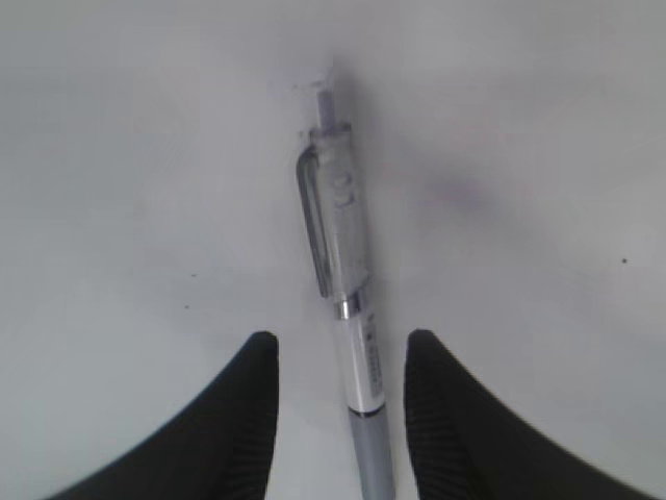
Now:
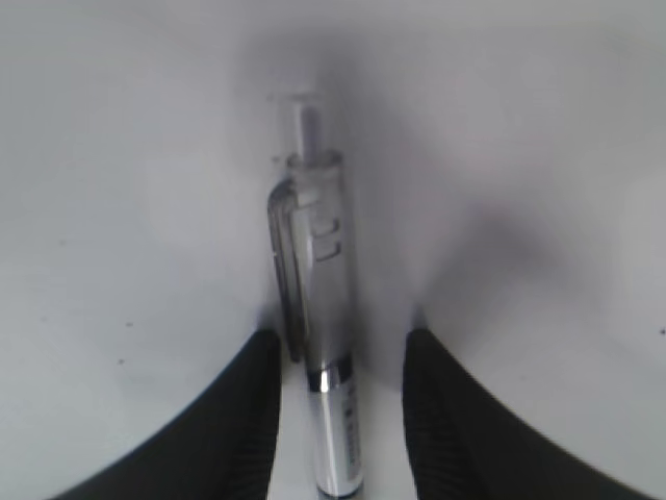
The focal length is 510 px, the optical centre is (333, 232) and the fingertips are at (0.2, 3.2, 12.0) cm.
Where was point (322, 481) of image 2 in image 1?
[350, 399]
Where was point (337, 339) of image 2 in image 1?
[356, 273]
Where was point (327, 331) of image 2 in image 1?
[347, 267]
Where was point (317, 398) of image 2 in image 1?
[342, 324]
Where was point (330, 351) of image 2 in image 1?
[350, 282]
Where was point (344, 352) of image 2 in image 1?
[362, 284]
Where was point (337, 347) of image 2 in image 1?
[356, 280]
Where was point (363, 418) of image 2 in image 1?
[382, 343]
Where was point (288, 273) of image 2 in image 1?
[314, 220]
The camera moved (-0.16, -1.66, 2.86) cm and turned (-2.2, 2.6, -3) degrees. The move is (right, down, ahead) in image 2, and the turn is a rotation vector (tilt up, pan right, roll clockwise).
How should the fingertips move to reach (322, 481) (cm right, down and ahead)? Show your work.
In image 1: (350, 399)
Lens distortion: small
Without the rotation = (350, 399) rotated by (2.2, -2.6, 3) degrees = (319, 378)
Shift in y = 378 - 481 = -103 px
Pixels from centre = 378 - 232 = 146 px
Depth = (focal length * move down - pixels from centre * move ahead) / shift = (510 * (-1.66) - 146 * 2.86) / (-103) = (-846.6 - 417.56) / (-103) = -1264.16 / (-103) = 12.3 cm
Right of the camera = (x - centre x) * depth / focal length = (322 - 333) * 12.3 / 510 = -0.3 cm
Down from the camera = (y - centre y) * depth / focal length = (481 - 232) * 12.3 / 510 = 6.0 cm
From the fingertips = (right, down, depth) - fingertips = (-0.3, 6.0, 12.3) - (0.2, 3.2, 12.0) = (-0.5, 2.8, 0.3) cm
Between the fingers? no
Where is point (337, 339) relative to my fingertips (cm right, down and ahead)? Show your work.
In image 1: (356, 273)
Lens distortion: small
Without the rotation = (356, 273) rotated by (2.2, -2.6, 3) degrees = (331, 254)
Shift in y = 254 - 339 = -85 px
Pixels from centre = 254 - 232 = 22 px
Depth = (focal length * move down - pixels from centre * move ahead) / shift = (510 * (-1.66) - 22 * 2.86) / (-85) = (-846.6 - 62.92) / (-85) = -909.52 / (-85) = 10.7 cm
Right of the camera = (x - centre x) * depth / focal length = (337 - 333) * 10.7 / 510 = 0.1 cm
Down from the camera = (y - centre y) * depth / focal length = (339 - 232) * 10.7 / 510 = 2.2 cm
From the fingertips = (right, down, depth) - fingertips = (0.1, 2.2, 10.7) - (0.2, 3.2, 12.0) = (-0.1, -1.0, -1.3) cm
Between the fingers? maybe
